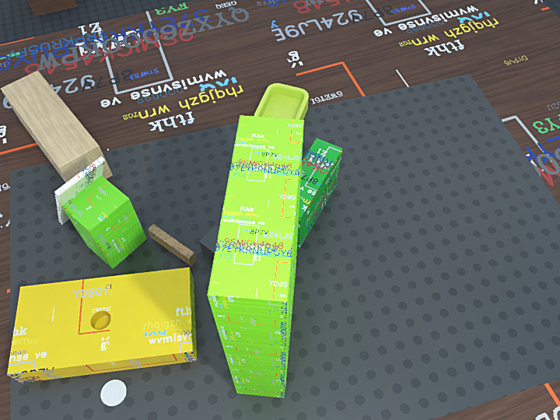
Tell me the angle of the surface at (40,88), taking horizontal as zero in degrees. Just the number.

0

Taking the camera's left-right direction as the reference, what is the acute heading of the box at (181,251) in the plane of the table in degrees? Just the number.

36

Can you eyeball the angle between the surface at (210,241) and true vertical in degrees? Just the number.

90

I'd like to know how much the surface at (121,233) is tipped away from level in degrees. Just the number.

90

